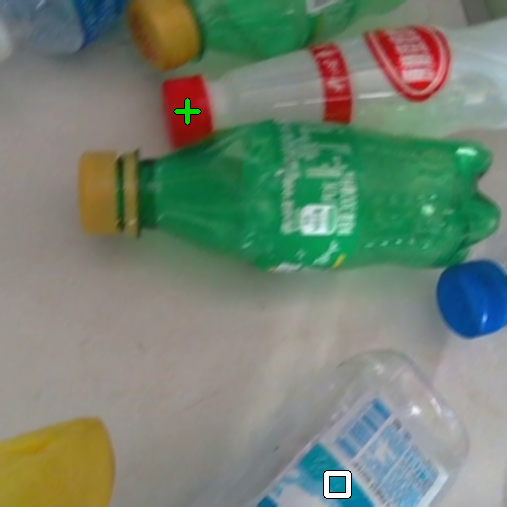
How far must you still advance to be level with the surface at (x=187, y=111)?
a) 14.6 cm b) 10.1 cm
a
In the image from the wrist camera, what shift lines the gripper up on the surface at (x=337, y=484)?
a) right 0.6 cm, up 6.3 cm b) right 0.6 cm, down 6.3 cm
b
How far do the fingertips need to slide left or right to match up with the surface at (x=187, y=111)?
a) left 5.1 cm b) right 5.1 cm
a
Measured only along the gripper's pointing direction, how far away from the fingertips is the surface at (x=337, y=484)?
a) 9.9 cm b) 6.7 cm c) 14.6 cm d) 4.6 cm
d
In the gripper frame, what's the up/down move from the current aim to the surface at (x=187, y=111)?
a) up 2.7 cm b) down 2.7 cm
a
